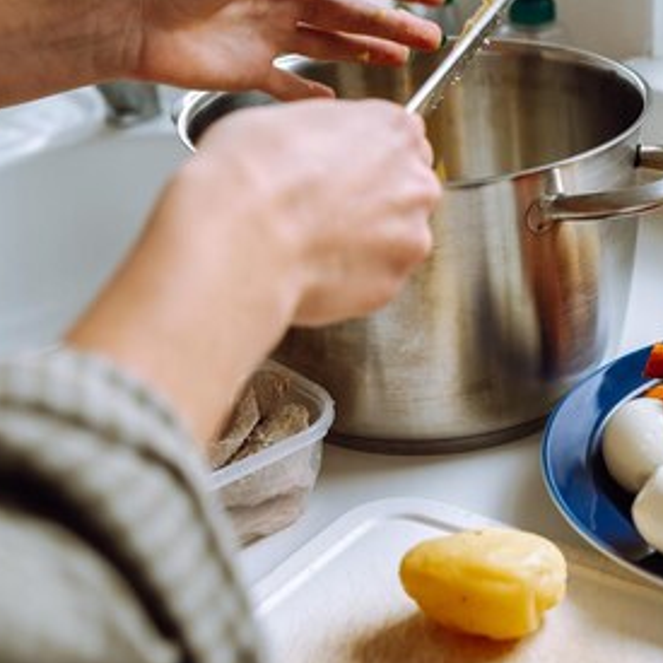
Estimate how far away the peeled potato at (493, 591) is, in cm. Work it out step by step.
Opposite edges: (400, 584), (567, 584)
Actual size ≈ 7.1 cm
Size in the image = 567 − 400 = 167 px
Focal length ≈ 1390 px
Distance from the camera = focal length × actual size ÷ size in the image = 1390 × 7.1 ÷ 167 = 59.1 cm
